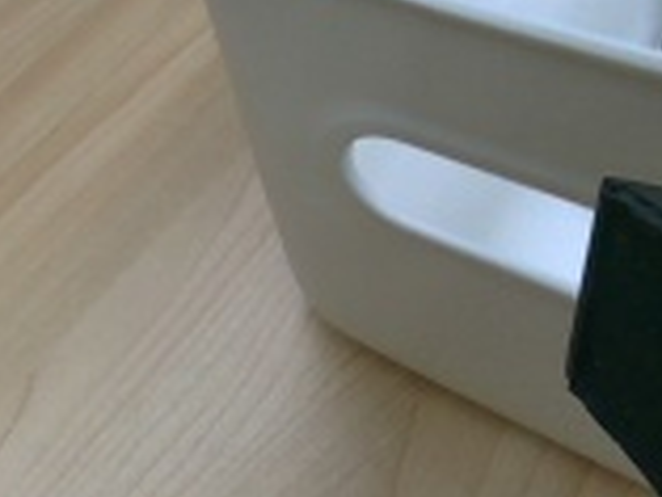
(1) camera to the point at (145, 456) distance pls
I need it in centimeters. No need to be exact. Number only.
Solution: 25
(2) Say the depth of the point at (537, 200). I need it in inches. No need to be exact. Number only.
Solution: 11
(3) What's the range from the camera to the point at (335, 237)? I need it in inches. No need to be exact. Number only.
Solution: 8
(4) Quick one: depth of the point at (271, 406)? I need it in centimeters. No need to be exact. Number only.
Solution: 26
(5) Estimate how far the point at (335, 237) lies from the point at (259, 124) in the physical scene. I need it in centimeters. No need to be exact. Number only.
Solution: 4
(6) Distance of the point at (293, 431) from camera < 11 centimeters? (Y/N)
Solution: N
